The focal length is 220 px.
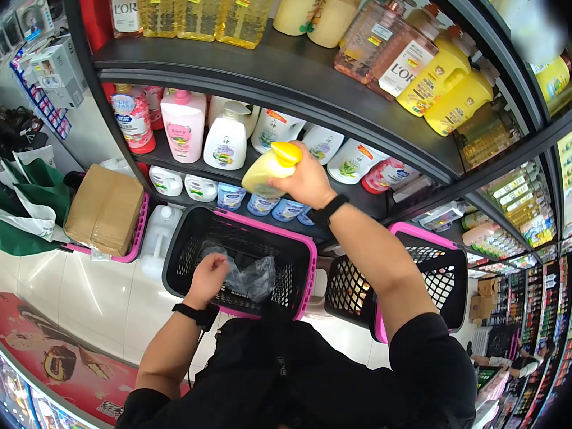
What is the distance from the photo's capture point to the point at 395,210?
0.754m

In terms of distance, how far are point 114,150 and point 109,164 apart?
75mm

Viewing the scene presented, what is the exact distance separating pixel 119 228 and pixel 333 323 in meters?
1.924

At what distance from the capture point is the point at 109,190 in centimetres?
63.4

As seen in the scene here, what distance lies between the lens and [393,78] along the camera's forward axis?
326 mm

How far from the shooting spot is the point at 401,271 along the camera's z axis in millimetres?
318

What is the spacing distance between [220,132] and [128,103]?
22.5 centimetres

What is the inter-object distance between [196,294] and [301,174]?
0.314 metres

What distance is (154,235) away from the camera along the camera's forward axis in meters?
0.841

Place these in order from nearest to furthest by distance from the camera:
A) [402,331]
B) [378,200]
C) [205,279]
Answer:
[402,331] < [205,279] < [378,200]

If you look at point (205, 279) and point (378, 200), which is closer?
point (205, 279)

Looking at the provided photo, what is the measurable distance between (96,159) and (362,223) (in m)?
1.076

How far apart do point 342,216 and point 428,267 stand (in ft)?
2.673

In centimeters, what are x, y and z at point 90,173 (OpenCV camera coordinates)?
(-74.9, -15.7, 59.3)

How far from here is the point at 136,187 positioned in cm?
70.4

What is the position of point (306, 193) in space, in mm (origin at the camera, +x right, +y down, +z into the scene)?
(39, -39, 407)

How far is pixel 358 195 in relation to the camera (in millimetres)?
742

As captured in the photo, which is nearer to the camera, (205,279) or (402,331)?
(402,331)

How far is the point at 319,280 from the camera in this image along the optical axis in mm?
1509

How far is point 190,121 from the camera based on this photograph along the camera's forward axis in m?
0.410

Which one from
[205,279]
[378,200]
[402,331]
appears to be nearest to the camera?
[402,331]

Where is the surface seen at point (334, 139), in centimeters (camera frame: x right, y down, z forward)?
(13.3, -20.1, 56.3)
